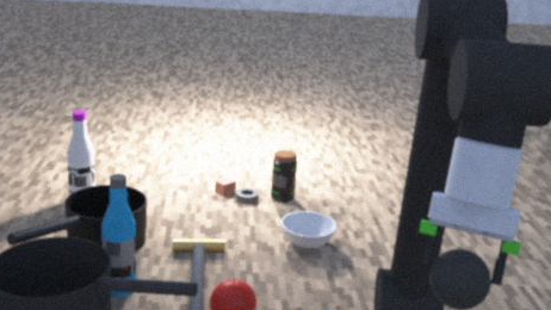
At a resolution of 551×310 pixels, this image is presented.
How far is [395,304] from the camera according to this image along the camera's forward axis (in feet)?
3.566

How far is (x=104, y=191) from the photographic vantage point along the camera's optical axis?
148.9 cm

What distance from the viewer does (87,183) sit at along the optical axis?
1562 millimetres

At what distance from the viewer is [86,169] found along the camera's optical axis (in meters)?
1.548

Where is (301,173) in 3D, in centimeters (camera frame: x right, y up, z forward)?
(7.2, -5.2, 186.7)

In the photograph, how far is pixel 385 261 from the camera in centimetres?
143.6

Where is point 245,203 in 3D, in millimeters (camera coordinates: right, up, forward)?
(-76, -120, 1659)

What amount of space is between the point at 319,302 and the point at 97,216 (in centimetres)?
55.3

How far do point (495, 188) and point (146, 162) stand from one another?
1283 millimetres

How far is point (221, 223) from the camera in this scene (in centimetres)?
155.4

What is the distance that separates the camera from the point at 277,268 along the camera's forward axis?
1.381 metres

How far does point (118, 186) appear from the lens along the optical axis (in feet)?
3.890

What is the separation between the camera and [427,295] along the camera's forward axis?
3.572 ft

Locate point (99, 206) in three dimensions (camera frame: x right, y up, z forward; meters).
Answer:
(-0.395, -0.116, 1.497)
